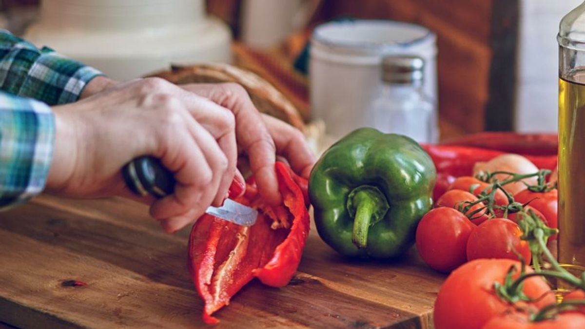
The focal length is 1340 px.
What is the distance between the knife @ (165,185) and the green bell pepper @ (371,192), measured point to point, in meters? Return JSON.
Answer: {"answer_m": 0.175}
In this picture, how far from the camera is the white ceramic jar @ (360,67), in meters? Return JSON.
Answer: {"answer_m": 1.338}
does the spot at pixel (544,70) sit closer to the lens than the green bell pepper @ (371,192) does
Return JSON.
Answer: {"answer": false}
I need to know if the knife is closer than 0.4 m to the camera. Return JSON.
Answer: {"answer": false}
